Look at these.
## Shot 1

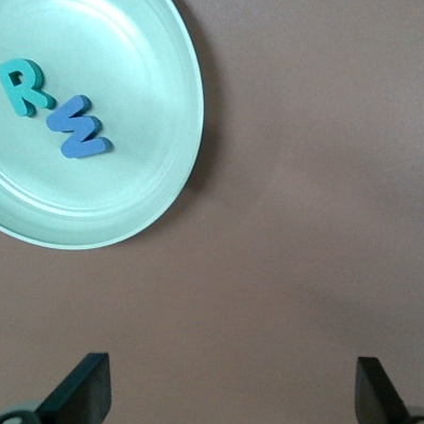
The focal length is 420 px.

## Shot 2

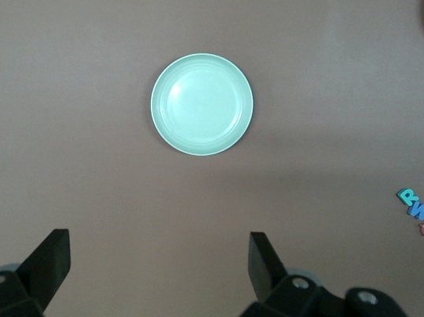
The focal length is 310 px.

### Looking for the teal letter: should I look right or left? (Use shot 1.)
Left.

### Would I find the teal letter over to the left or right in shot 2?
Right.

